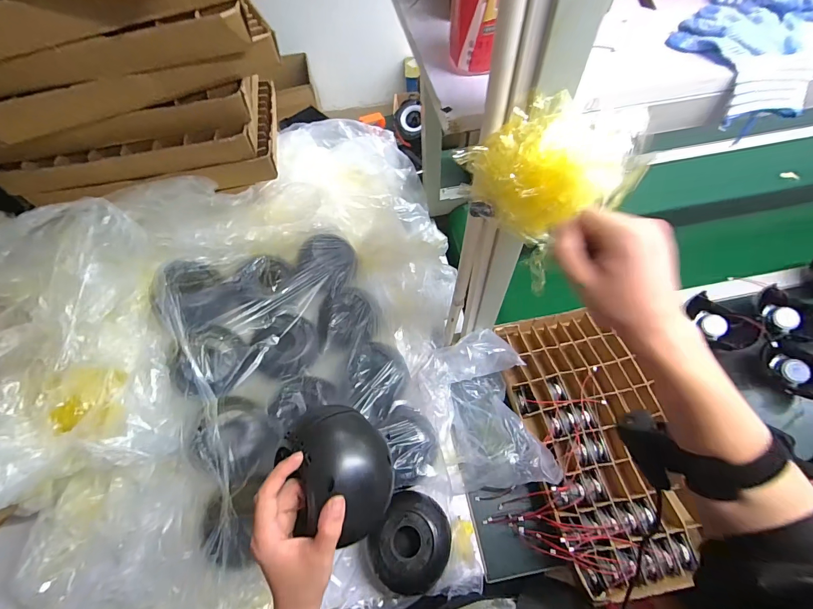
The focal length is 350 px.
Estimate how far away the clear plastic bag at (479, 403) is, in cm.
63.9
